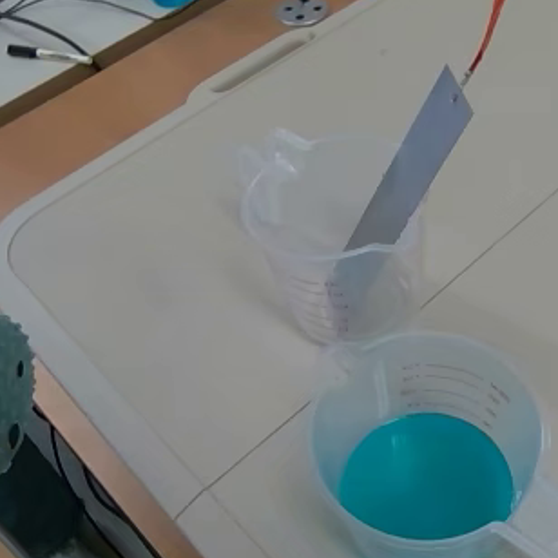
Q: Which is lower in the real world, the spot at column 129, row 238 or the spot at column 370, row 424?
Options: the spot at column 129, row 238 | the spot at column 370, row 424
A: the spot at column 129, row 238
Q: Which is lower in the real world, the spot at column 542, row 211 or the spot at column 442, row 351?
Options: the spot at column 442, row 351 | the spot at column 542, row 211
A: the spot at column 542, row 211
